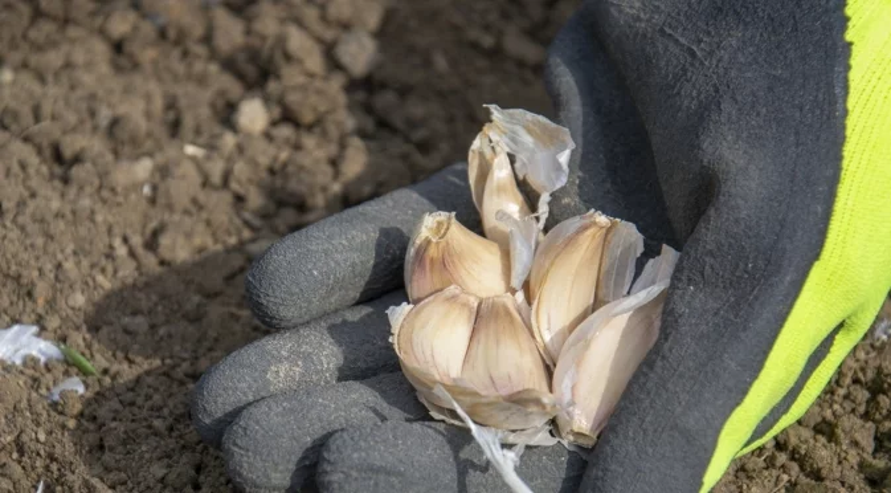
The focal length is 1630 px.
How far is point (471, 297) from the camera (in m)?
0.346
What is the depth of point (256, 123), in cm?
46.6
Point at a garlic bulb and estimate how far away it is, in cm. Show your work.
Location: (526, 298)
Edge pixels: (520, 110), (528, 441)
Apparent size = sqrt((528 - 520)**2 + (441 - 110)**2) = 331 px
Real size ~ 7.0 cm
Depth = focal length * real size / apparent size = 1630 * 7.0 / 331 = 34.5 cm
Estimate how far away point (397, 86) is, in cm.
48.4
